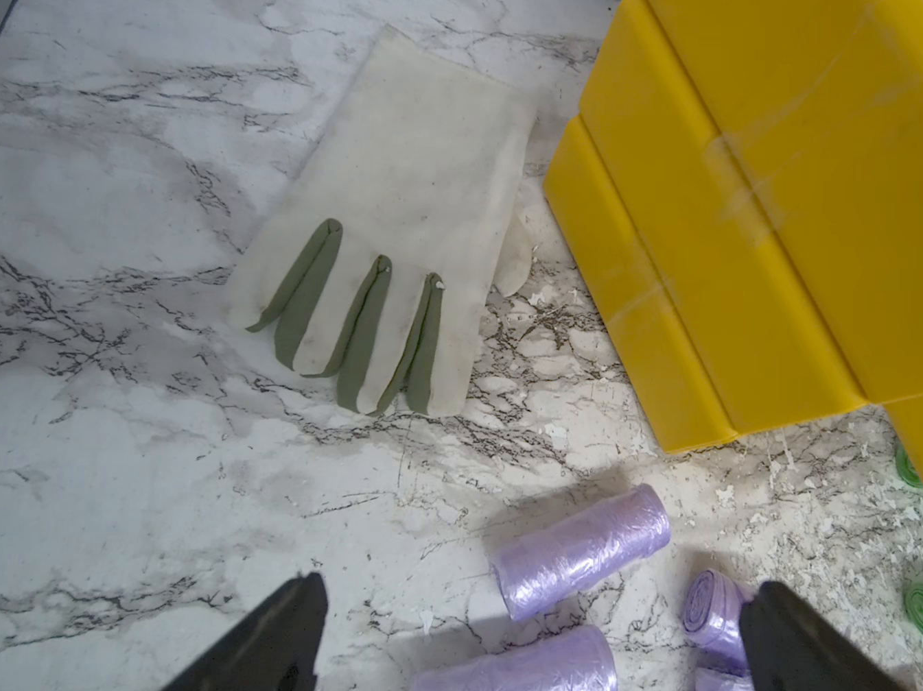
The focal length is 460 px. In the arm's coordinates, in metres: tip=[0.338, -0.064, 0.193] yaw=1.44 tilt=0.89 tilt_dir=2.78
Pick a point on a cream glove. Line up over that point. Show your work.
Cream glove: at (407, 203)
Going straight down, the gripper lands at: (442, 559)
Offset right in the image ~ -0.039 m
Offset up in the image ~ 0.206 m
Image right, in the arm's axes = (cos(yaw), sin(yaw)) = (cos(1.44), sin(1.44)) = (0.130, 0.991)
Image up, in the arm's axes = (-sin(yaw), cos(yaw)) = (-0.991, 0.130)
Move = offset right * image right + offset up * image up = -0.039 * (0.130, 0.991) + 0.206 * (-0.991, 0.130) = (-0.209, -0.012) m
New position = tip + move = (0.338, -0.064) + (-0.209, -0.012) = (0.129, -0.076) m
Length of the move = sqrt((-0.209)**2 + (-0.012)**2) = 0.209 m
Lined up to begin with (within 0.02 m)? 0.209 >= 0.02, so no
